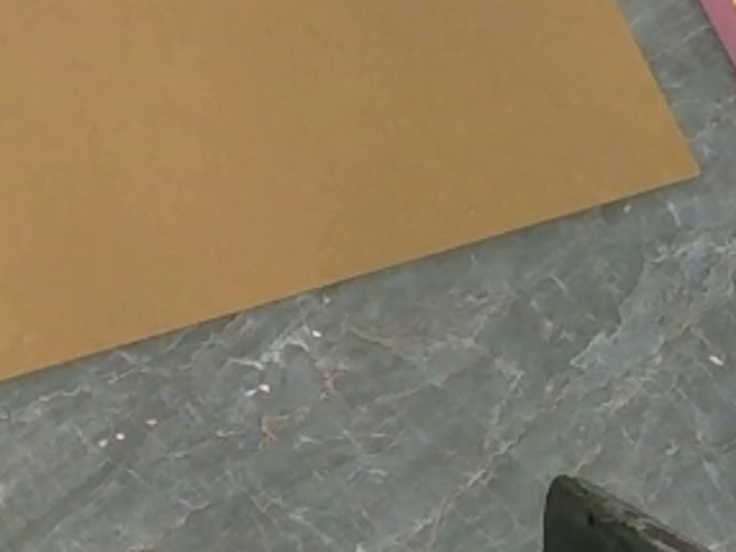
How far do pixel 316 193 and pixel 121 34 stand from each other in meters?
0.12

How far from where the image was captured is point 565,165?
1.633 feet

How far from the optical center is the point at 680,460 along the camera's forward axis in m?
0.46

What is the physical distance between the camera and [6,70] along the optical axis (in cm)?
48.1

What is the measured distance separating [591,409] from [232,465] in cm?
14.7

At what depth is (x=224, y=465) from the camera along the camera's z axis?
16.88 inches

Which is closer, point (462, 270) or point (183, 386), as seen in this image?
point (183, 386)

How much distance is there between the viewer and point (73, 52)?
48.9cm

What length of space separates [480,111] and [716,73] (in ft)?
0.37

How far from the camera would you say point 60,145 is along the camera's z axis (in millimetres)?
471

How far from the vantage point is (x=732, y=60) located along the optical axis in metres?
0.53

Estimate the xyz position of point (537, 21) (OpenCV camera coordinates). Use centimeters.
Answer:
(7.4, -11.4, 52.6)

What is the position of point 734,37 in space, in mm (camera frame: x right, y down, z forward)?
(161, -105, 526)

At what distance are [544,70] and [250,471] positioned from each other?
22.5 centimetres

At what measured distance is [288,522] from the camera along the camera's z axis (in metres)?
0.42

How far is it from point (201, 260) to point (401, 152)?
0.10 meters

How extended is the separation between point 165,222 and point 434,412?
0.14 m

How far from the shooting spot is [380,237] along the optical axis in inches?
18.63

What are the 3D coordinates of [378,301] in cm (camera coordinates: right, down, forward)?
(0.3, 1.1, 46.4)
